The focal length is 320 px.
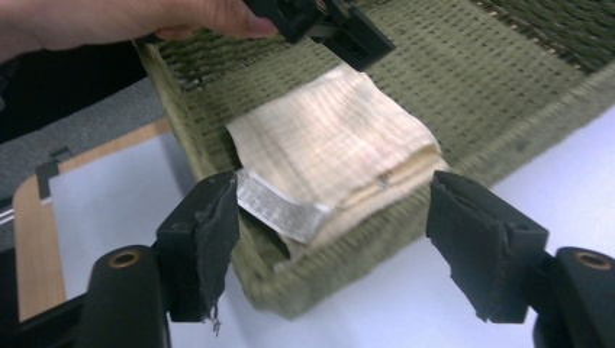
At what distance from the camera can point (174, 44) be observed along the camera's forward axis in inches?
11.79

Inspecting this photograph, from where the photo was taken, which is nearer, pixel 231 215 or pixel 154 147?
pixel 231 215

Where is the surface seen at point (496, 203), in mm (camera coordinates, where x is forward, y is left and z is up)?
(77, -46, -7)

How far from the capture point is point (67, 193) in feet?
0.957

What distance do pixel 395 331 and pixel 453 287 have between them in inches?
2.07

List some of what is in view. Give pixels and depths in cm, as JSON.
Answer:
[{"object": "white label", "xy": [280, 208], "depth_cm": 23.9}, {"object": "cloth", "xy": [332, 138], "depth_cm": 26.8}]

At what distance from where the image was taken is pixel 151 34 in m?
0.193

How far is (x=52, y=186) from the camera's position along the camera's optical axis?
11.73 inches

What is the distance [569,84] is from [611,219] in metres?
0.139

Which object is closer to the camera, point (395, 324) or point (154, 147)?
point (395, 324)

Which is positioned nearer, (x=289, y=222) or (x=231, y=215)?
(x=231, y=215)

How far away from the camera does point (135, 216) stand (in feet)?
0.896

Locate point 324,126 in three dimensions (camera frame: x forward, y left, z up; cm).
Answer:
(27.5, -1.5, 4.1)

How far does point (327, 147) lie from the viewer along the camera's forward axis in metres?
0.264

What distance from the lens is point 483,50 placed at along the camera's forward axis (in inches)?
13.23

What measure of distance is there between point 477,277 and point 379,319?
16.2 cm

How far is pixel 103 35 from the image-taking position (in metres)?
0.183

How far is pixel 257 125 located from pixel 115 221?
0.149 metres
